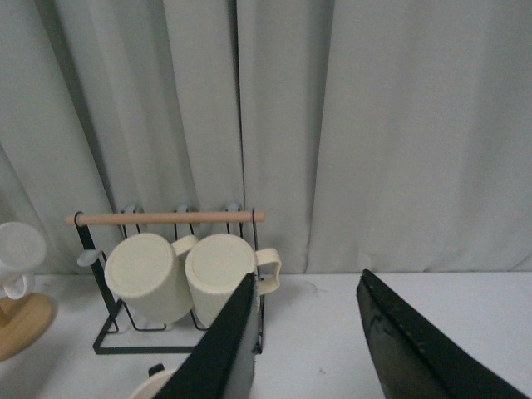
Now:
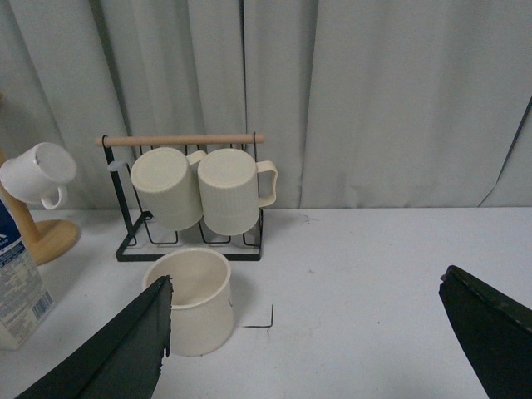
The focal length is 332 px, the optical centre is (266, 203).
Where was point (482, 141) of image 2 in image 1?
[519, 208]
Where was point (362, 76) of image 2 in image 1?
[380, 141]
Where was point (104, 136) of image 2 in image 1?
[77, 214]
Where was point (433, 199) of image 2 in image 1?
[458, 264]
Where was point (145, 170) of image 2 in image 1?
[122, 266]
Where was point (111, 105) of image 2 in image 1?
[87, 172]
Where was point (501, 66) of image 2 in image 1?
out of view
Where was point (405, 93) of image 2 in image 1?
[430, 158]
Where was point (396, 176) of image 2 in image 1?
[416, 243]
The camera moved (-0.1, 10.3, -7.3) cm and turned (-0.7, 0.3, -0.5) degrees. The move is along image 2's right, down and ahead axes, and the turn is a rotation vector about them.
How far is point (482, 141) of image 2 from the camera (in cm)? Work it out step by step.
Match in image 1: (519, 208)
Lens distortion: small
Without the rotation = (519, 208) rotated by (0.7, -0.3, 0.5) degrees = (516, 206)
Disparity in y = 206 - 141 = 65 px
Pixels from centre = 206 - 203 = 3 px
Depth = (focal length * move down - pixels from centre * move ahead) / disparity = (332 * 10.3 - 3 * (-7.3)) / 65 = (3419.6 - (-21.9)) / 65 = 3441.5 / 65 = 52.9 cm
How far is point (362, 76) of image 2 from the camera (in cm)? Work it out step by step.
Match in image 1: (380, 141)
Lens distortion: small
Without the rotation = (380, 141) rotated by (0.7, -0.3, 0.5) degrees = (379, 138)
Disparity in y = 138 - 76 = 62 px
Pixels from centre = 138 - 203 = -65 px
Depth = (focal length * move down - pixels from centre * move ahead) / disparity = (332 * 10.3 - (-65) * (-7.3)) / 62 = (3419.6 - 474.5) / 62 = 2945.1 / 62 = 47.5 cm
